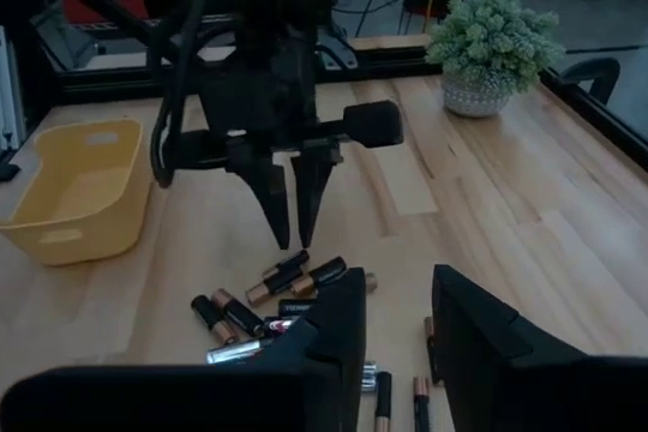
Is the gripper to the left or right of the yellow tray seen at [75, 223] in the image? right
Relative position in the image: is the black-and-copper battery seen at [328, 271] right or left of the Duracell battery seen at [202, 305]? right
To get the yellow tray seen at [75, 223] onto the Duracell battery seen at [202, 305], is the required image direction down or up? down
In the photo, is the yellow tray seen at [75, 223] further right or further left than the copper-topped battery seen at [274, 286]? left
